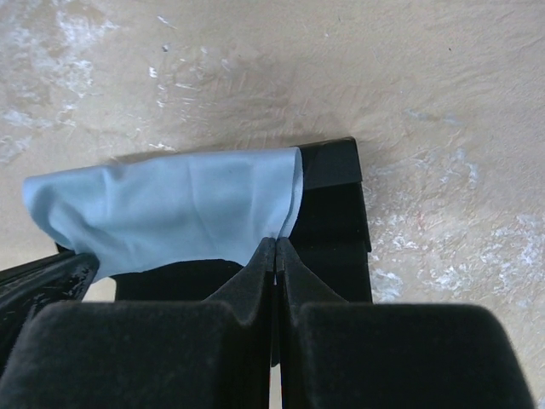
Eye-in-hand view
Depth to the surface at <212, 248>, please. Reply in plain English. The distance from the camera to the surface at <212, 248> comes out to 173 millimetres.
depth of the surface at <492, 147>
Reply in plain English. Judging by eye, the surface at <492, 147> is 161 millimetres from the camera.
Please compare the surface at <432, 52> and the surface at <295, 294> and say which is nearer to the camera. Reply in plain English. Comparing the surface at <432, 52> and the surface at <295, 294>, the smaller distance from the camera belongs to the surface at <295, 294>.
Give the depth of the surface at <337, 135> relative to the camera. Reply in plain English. In this image, the depth of the surface at <337, 135> is roughly 170 millimetres.
